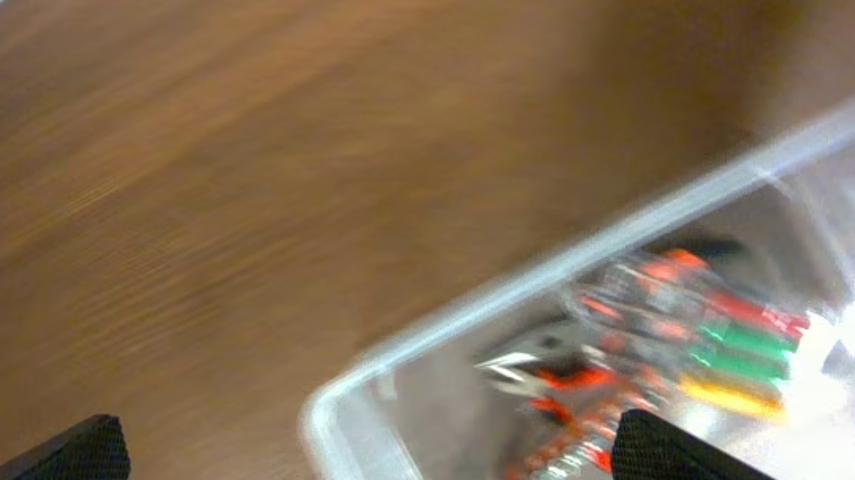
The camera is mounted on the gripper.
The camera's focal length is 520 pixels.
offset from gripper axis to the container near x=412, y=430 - 26 mm right, 177 mm down
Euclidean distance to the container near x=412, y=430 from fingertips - 255 mm
